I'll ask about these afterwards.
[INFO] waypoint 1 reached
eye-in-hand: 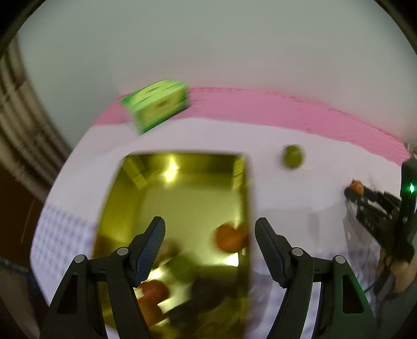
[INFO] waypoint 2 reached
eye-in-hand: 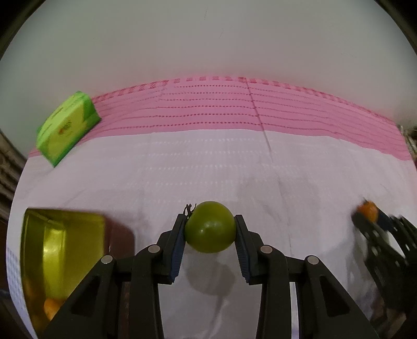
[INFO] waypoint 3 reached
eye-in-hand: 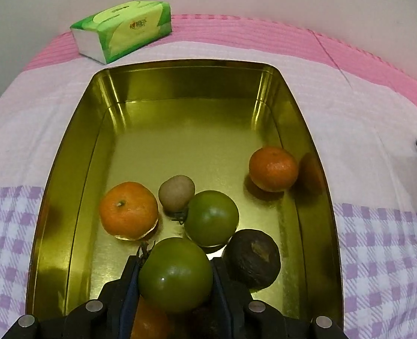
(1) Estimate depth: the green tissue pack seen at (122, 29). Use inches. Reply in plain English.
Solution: It's about 10 in away.
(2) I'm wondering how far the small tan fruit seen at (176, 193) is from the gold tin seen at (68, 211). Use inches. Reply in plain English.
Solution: Straight line: 3 in.
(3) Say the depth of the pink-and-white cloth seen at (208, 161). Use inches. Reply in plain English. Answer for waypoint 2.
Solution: It's roughly 7 in from the lens.
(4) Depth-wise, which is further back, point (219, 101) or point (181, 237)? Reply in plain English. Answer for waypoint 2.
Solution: Point (219, 101), I'd say.
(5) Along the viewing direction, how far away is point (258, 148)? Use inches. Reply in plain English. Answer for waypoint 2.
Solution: 7 in or so.
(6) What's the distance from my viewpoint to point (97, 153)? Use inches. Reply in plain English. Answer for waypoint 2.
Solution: Estimated at 8 in.
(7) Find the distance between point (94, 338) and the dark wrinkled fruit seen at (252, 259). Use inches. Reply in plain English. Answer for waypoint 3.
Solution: Best guess: 4 in.
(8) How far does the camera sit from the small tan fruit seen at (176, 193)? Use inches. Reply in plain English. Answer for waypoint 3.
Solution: The depth is 6 in.
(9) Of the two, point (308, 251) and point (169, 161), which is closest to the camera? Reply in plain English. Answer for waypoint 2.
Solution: Point (308, 251) sits closer.
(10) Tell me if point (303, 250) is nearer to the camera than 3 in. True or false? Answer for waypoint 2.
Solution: False
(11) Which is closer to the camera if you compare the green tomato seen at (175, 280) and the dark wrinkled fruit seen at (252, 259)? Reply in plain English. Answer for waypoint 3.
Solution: The green tomato is closest.
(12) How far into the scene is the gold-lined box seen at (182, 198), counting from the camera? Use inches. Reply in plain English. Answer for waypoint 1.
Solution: Looks like 9 in.
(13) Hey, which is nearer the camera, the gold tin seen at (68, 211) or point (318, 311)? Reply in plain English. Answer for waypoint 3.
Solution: Point (318, 311) is nearer the lens.
